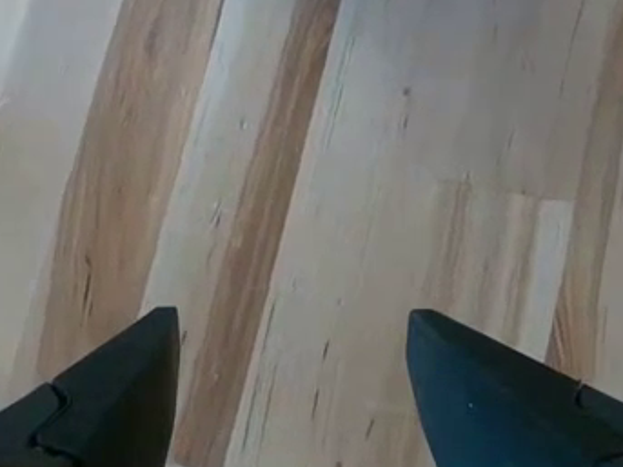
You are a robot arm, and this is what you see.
Q: What's the depth to the spot at (514, 20)?
A: 20.8 cm
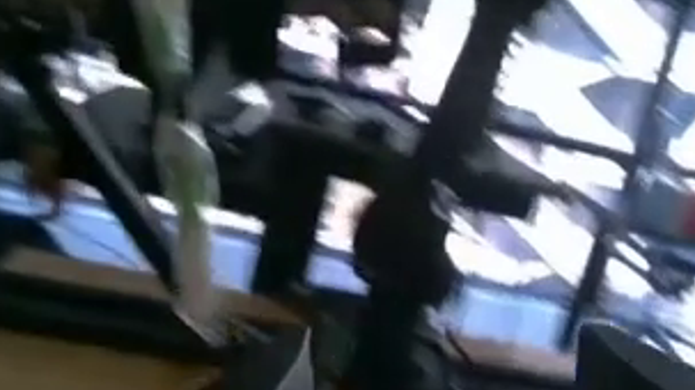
Q: What's the depth to the spot at (652, 118)?
A: 353.5 cm
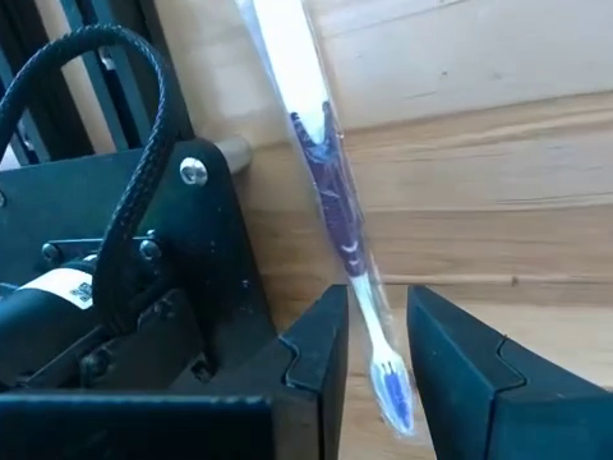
Q: What's the depth to the spot at (460, 343)?
A: 6.9 cm
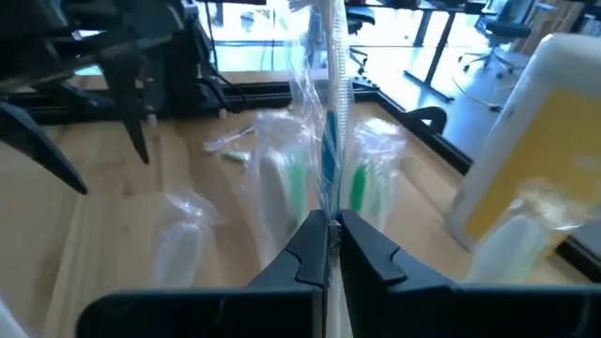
Q: What's the depth to the spot at (54, 106)?
A: 42.3 cm
